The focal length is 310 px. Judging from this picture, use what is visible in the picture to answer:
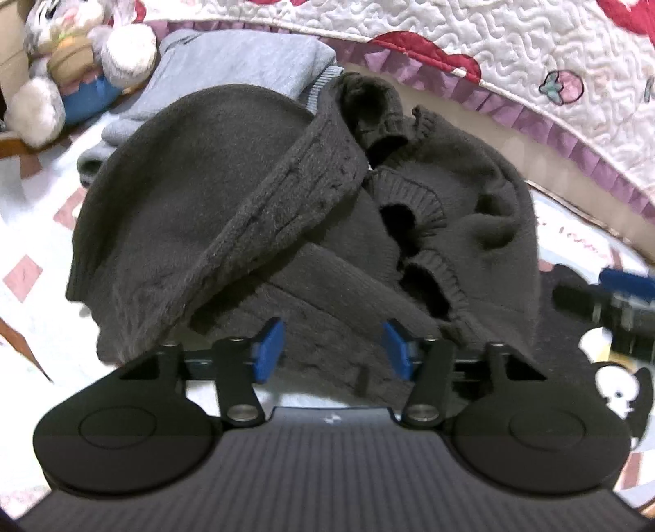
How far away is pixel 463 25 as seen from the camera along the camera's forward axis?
0.990ft

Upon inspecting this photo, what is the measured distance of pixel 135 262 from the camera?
17.7cm

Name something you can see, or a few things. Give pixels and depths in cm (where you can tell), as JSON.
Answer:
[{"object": "patterned floor mat", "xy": [37, 328]}, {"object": "dark brown knit sweater", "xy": [254, 229], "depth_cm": 15.0}, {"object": "folded grey garment", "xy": [238, 70], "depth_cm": 23.1}]

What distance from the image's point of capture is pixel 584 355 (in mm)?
274

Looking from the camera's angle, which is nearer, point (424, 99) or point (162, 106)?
point (162, 106)

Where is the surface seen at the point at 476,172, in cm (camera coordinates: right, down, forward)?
(15.0, -9.3, 27.3)

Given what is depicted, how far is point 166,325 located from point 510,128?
52.8 cm

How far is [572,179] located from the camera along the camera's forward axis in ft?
1.341

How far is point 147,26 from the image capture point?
35.8cm

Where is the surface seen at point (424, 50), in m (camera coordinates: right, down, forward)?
(0.141, -0.312, 0.350)

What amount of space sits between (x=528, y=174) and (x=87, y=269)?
2.103 ft

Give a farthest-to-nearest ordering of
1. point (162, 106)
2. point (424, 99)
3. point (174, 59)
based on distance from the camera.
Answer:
point (424, 99), point (174, 59), point (162, 106)

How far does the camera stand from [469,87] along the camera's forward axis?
37.5 cm

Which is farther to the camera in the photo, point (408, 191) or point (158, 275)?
point (408, 191)

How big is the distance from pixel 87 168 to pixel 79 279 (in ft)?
0.336

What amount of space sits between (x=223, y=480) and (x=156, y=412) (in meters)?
0.025

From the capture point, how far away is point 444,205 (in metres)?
0.249

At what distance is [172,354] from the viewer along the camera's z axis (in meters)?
0.087
